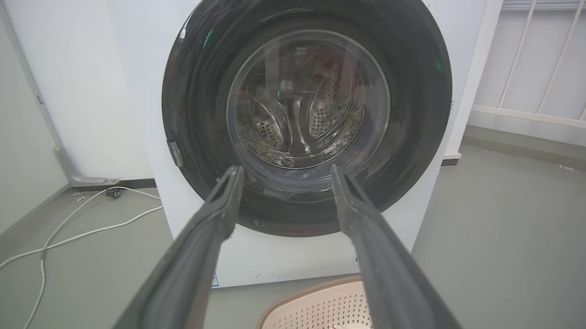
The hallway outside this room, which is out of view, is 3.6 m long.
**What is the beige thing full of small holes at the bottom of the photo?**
It looks like a perforated plastic basket.

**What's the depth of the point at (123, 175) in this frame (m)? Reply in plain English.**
The z-distance from the camera to the point at (123, 175) is 1.054 m.

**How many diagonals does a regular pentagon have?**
A regular pentagon has five diagonals.

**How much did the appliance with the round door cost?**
Can't tell from the photo.

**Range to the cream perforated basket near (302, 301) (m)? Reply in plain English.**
Along the camera's viewing axis, the cream perforated basket near (302, 301) is 0.467 m out.

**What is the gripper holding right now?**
The gripper isn't holding anything; its fingers are open and empty.

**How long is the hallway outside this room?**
3.6 m

